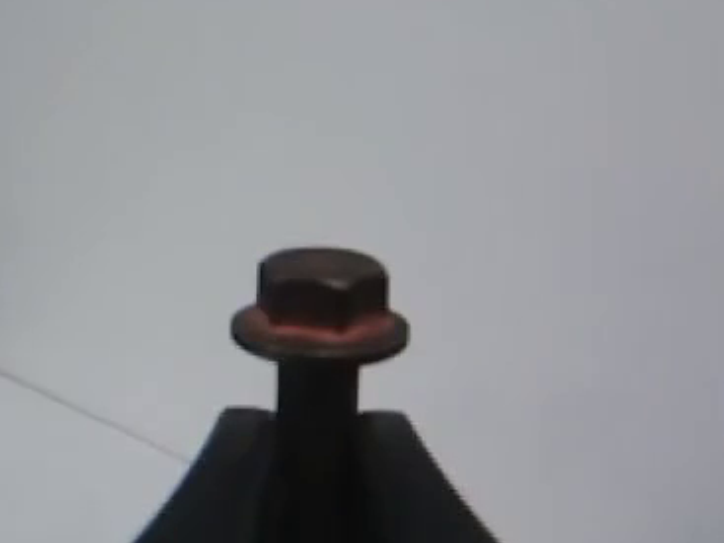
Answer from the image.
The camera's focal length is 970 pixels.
lens-to-bolt at <318, 309> distance: 9.4 cm.
camera-to-surface at <239, 155> distance: 66.0 cm.
the surface at <385, 346> camera range: 9.4 cm.
the surface at <411, 188> depth from viewpoint: 62.1 cm.
camera depth of the surface at <486, 60>: 58.9 cm.
distance from camera to the surface at <113, 147>: 69.4 cm.
dist the surface at <411, 188> to the bolt at <318, 309>: 53.1 cm.
